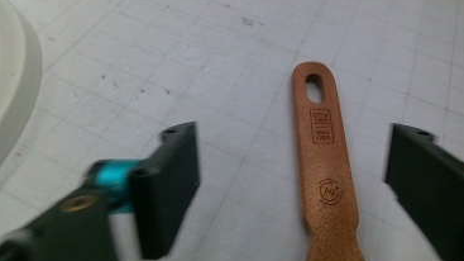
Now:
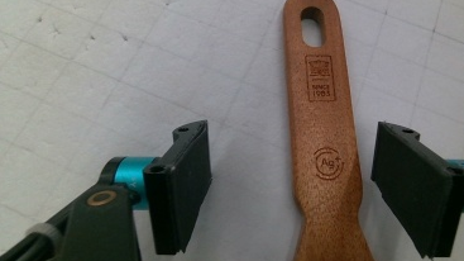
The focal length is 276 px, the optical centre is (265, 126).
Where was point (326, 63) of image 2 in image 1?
[326, 115]
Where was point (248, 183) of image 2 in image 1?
[264, 208]
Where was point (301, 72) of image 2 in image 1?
[307, 121]
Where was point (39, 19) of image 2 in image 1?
[103, 76]
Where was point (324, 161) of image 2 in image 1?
[326, 190]
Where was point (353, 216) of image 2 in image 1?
[352, 235]
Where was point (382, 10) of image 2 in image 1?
[367, 78]
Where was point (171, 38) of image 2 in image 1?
[204, 93]
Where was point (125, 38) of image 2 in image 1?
[168, 92]
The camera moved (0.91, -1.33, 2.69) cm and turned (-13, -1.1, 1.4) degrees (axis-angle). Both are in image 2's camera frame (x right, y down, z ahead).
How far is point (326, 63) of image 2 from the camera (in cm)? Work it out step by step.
Match in image 1: (326, 115)
Lens distortion: small
Corrected for the turn = (326, 115) rotated by (13, 1.1, -1.4) degrees = (333, 49)
Shift in y = 49 - 63 = -14 px
Pixels from centre = 49 - 126 = -77 px
Depth = (focal length * move down - pixels from centre * move ahead) / shift = (276 * (-1.33) - (-77) * 2.69) / (-14) = (-367.08 - (-207.13)) / (-14) = -159.95 / (-14) = 11.4 cm
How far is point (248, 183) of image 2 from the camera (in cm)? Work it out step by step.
Match in image 1: (264, 208)
Lens distortion: small
Corrected for the turn = (264, 208) rotated by (13, 1.1, -1.4) degrees = (270, 143)
Shift in y = 143 - 183 = -40 px
Pixels from centre = 143 - 126 = 17 px
Depth = (focal length * move down - pixels from centre * move ahead) / shift = (276 * (-1.33) - 17 * 2.69) / (-40) = (-367.08 - 45.73) / (-40) = -412.81 / (-40) = 10.3 cm
